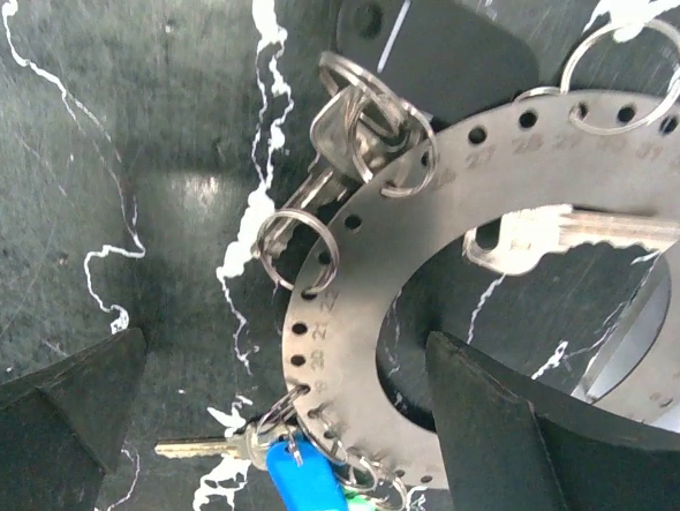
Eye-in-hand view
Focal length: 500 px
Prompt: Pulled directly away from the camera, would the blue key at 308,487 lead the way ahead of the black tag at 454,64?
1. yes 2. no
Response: 1

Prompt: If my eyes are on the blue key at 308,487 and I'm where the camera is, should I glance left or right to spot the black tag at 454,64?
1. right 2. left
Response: 1

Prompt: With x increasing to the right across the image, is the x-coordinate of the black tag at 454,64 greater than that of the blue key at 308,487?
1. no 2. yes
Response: 2

